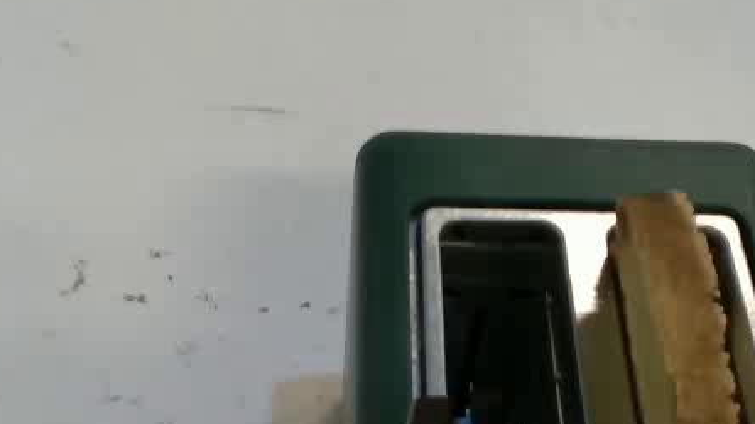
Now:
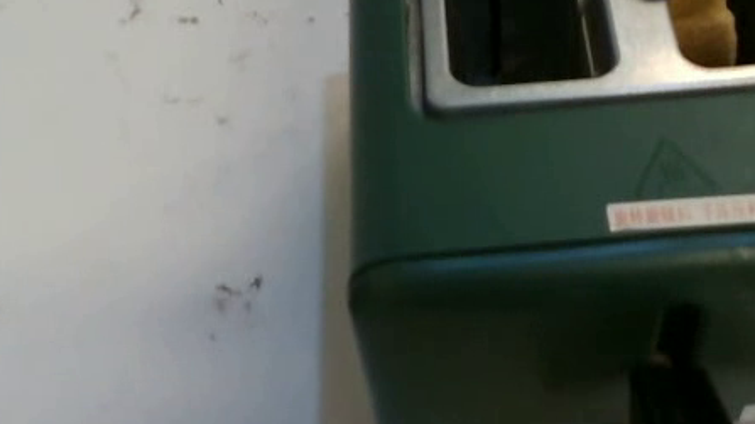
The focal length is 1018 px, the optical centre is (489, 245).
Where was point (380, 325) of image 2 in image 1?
out of view
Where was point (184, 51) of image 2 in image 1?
[129, 335]
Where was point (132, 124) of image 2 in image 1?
[66, 422]
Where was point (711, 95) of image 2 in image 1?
out of view
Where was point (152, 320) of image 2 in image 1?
out of view
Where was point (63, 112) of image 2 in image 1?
out of view
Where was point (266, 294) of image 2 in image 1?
out of view
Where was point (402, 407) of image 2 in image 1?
out of view
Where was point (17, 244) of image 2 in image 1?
out of view
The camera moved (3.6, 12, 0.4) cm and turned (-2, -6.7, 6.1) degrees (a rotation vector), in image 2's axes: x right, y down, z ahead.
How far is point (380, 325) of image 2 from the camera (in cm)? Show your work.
In image 1: out of view, so can't triangulate
Estimated depth ≈ 19.1 cm
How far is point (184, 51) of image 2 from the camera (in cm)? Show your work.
In image 1: (129, 335)
Lens distortion: small
Corrected for the turn = (129, 335) rotated by (2, 6.7, -6.1) degrees = (268, 327)
Shift in y = 327 - 51 = 276 px
Pixels from centre = 327 - 245 = 82 px
Depth = (focal length × move down - pixels from centre × move ahead) / shift = (1018 × 12 - 82 × 0.4) / 276 = (12216 - 32.8) / 276 = 12183.2 / 276 = 44.1 cm
